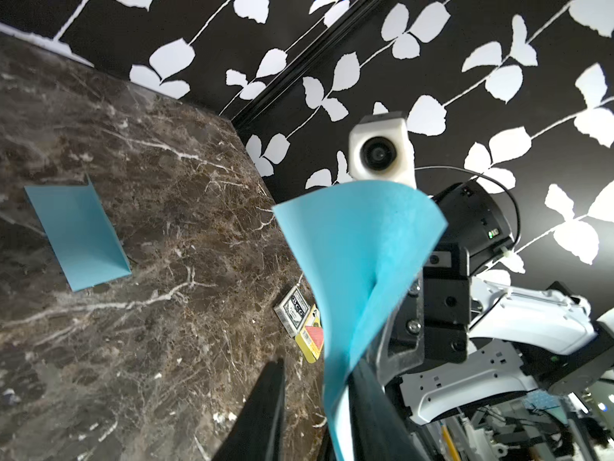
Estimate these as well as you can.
1. What's the real length of the paper at (82, 236), longest dimension? Use cm. Just the number.
11.9
2. What's the distance to the paper at (82, 236) from the camera position? Use cm. Just the number.
29.4
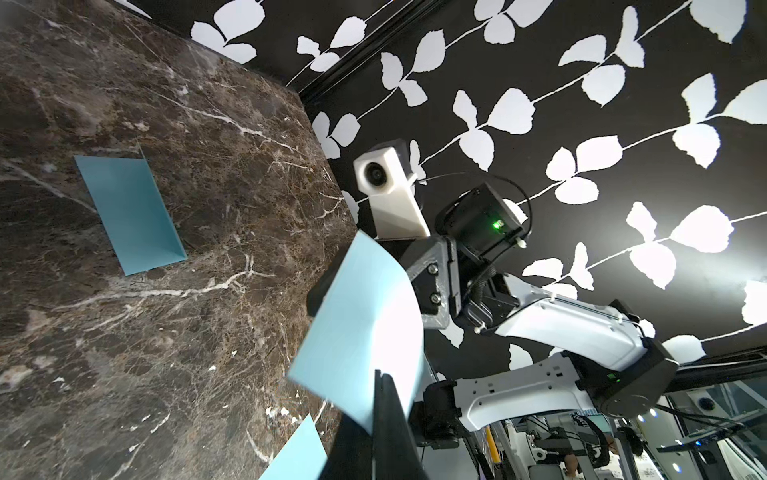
3. What's the real length of the pale blue paper at (124, 191), longest dimension? Use cm. Just the number.
11.7
4. What's the distance to the pale blue paper at (124, 191) from the camera position? Use cm. Just the number.
28.1
